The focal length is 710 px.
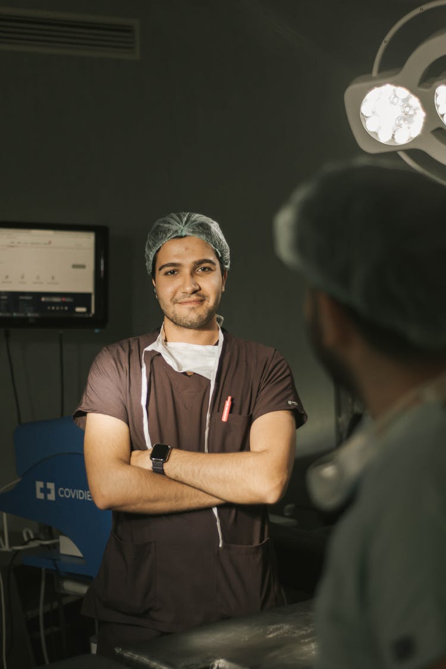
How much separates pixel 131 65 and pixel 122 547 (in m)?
2.03

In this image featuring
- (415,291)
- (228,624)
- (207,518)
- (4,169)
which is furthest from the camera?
(4,169)

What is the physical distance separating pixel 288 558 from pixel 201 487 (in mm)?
865

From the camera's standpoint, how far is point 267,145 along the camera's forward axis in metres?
3.10

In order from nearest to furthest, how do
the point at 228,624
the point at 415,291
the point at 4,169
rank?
the point at 415,291 → the point at 228,624 → the point at 4,169

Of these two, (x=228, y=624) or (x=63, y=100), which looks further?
(x=63, y=100)

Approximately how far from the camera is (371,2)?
10.6ft

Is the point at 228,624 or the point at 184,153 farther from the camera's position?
the point at 184,153

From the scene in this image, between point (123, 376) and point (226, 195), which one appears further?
point (226, 195)

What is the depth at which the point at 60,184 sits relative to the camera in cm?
284

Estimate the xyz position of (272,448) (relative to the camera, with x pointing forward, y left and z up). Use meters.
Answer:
(1.68, -0.12, -0.27)

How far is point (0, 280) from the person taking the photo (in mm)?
2598

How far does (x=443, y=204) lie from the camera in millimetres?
684

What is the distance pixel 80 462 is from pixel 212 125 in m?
1.60

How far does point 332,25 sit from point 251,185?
826 mm

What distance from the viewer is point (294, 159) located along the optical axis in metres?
3.13

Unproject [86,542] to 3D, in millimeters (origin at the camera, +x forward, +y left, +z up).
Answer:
(2100, 403, -612)

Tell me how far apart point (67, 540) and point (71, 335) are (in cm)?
90

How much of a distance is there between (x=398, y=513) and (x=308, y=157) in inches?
108

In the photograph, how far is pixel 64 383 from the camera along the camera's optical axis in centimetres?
284

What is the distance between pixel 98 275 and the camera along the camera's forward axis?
2.68m

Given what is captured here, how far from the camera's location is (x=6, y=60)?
279 cm

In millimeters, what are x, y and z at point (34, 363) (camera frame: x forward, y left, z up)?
(2809, 745, -113)
